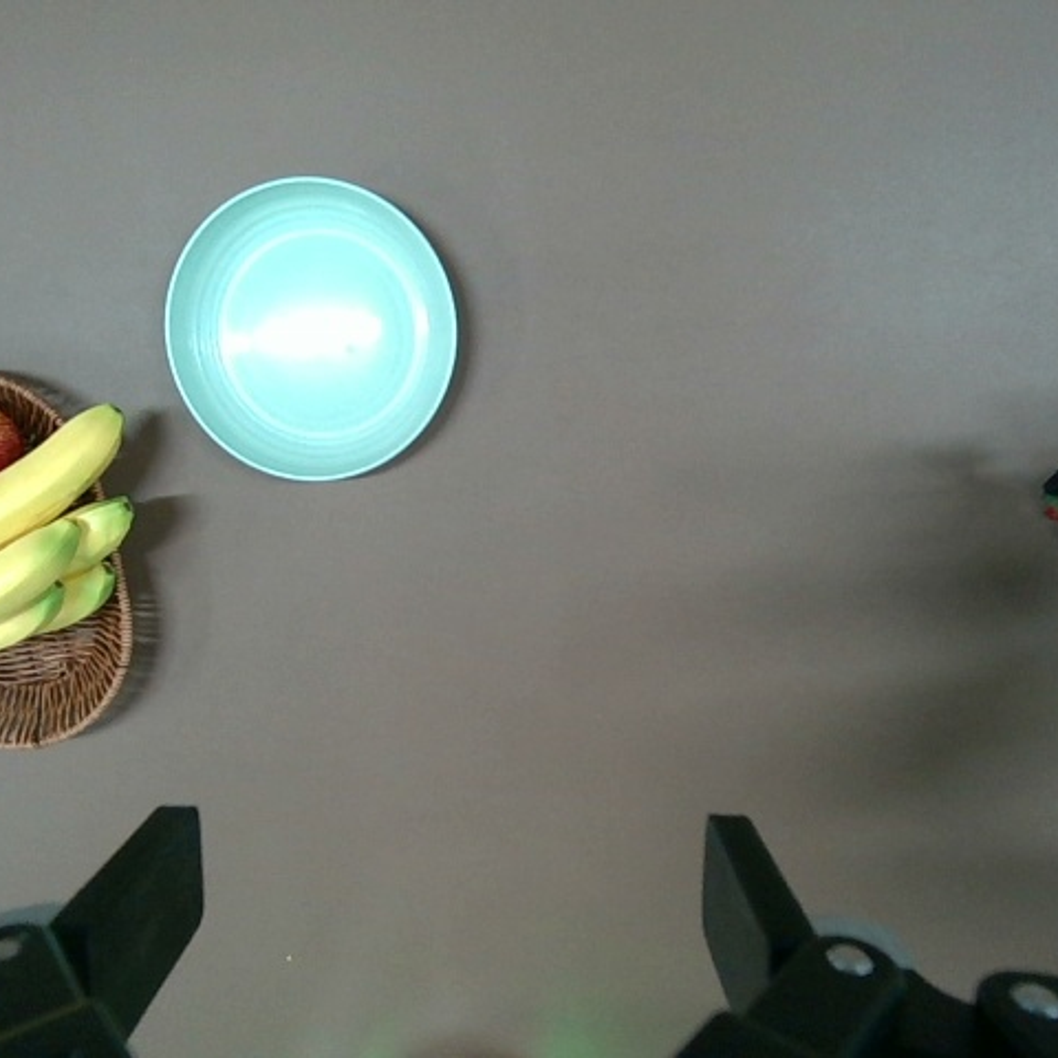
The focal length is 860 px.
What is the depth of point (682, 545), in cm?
60.5
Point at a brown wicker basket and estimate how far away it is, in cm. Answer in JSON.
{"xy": [27, 695], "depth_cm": 64.5}
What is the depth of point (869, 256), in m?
0.56
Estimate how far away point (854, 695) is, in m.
0.62
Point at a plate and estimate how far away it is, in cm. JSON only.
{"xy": [311, 307], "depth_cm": 58.4}
